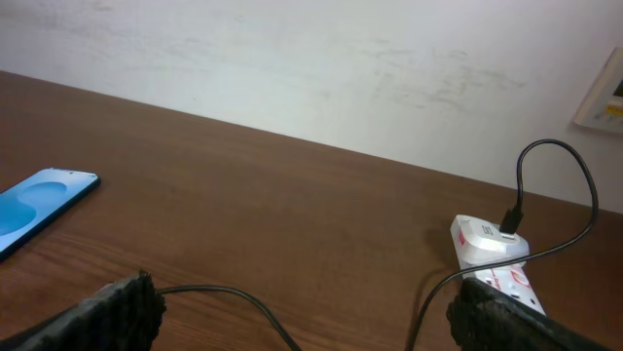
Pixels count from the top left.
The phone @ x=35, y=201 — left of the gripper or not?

yes

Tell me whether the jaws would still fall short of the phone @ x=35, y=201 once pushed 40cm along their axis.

no

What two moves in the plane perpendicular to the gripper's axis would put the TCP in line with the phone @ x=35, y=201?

30.7cm to the left / 10.2cm down

